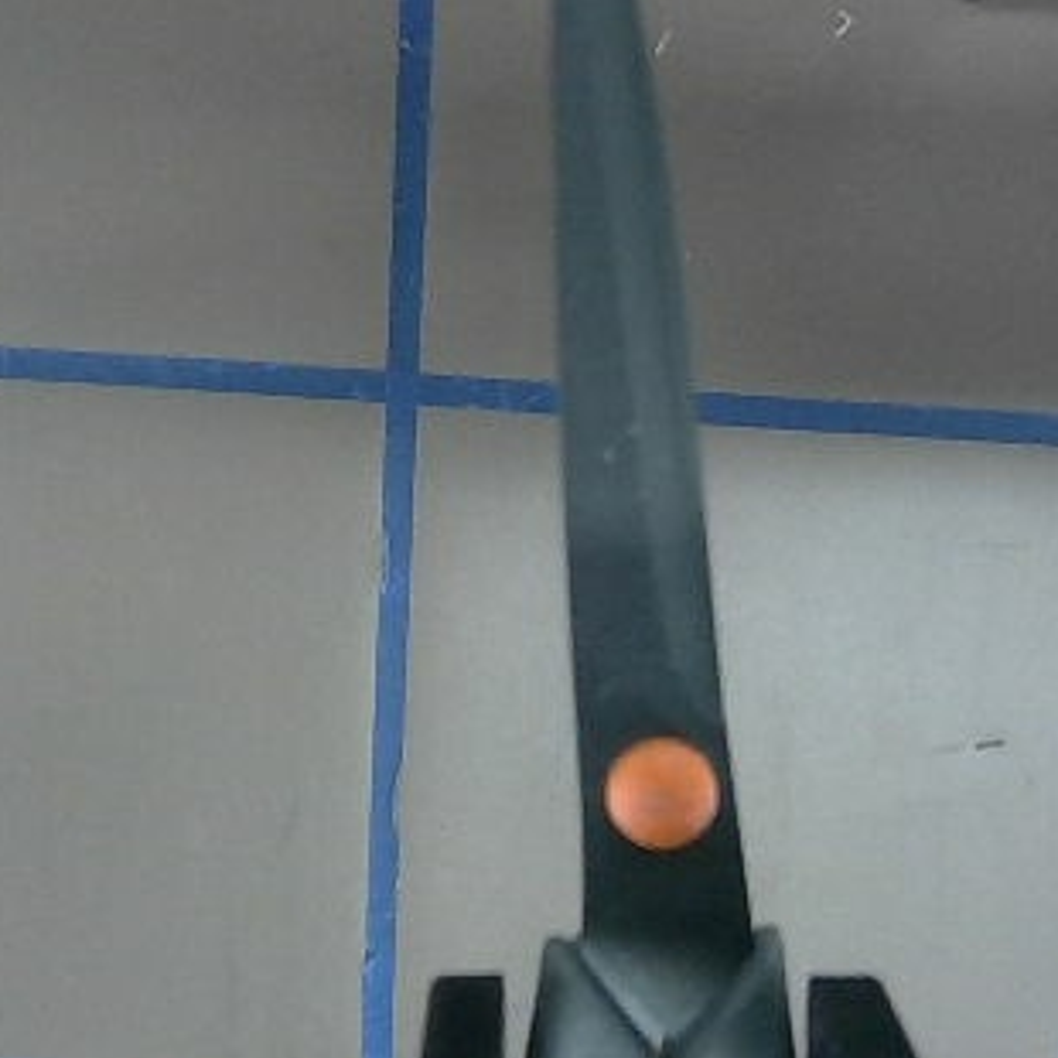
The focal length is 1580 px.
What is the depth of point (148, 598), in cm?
49.9
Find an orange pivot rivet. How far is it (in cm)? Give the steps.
Position in the image: (663, 783)
Edges: (605, 795), (718, 795)
Apparent size = 718 - 605 = 113 px
Actual size ≈ 1.1 cm
Distance = focal length * actual size / apparent size = 1580 * 1.1 / 113 = 15.4 cm
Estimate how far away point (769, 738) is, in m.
0.505
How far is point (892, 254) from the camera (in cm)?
47.6
